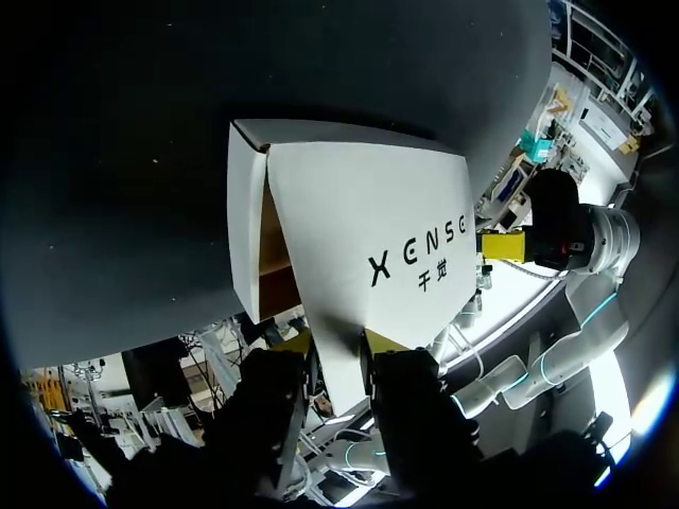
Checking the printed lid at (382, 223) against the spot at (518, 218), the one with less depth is the printed lid at (382, 223).
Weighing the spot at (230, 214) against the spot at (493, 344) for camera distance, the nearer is the spot at (230, 214).
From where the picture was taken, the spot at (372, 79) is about 11.1 cm away.
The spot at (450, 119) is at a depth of 19.1 cm.
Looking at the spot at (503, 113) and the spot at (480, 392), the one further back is the spot at (480, 392).
